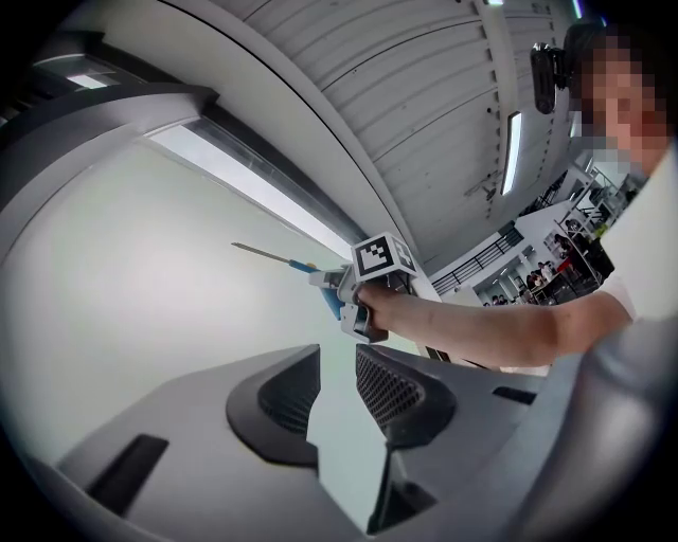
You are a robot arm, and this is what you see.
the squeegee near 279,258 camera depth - 0.392 m.
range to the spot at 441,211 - 2.012 m.
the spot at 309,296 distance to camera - 0.427 m.
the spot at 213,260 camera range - 0.252 m.
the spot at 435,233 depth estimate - 2.437 m.
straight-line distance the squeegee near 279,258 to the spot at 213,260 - 0.162 m.
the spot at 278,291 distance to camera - 0.346 m.
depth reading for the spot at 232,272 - 0.275 m.
